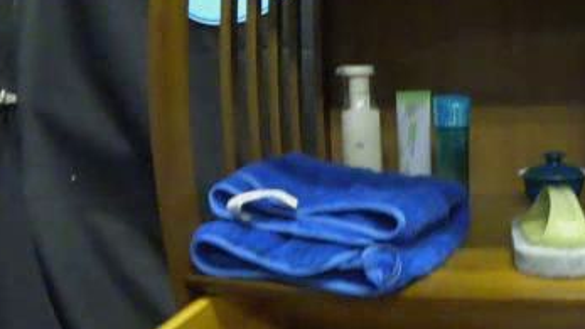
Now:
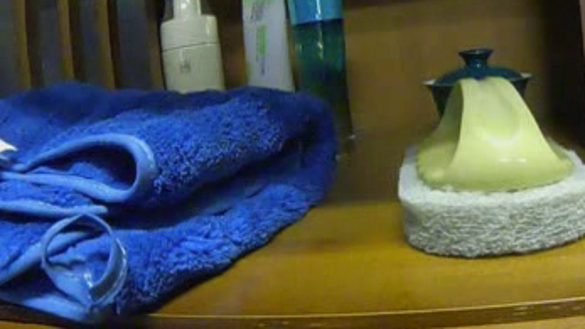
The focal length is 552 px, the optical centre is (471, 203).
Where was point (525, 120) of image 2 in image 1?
[579, 215]
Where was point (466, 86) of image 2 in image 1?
[550, 191]
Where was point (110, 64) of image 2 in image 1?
[298, 127]
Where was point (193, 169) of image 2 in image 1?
[420, 226]
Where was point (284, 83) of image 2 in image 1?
[426, 165]
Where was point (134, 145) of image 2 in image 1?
[395, 213]
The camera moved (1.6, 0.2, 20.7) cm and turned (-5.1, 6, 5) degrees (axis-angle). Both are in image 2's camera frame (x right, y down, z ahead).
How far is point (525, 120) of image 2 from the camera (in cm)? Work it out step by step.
In image 1: (579, 215)
Lens distortion: too large to triangulate
Depth ≈ 18.8 cm
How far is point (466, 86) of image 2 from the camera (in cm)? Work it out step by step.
In image 1: (550, 191)
Lens distortion: too large to triangulate
Depth ≈ 20.1 cm
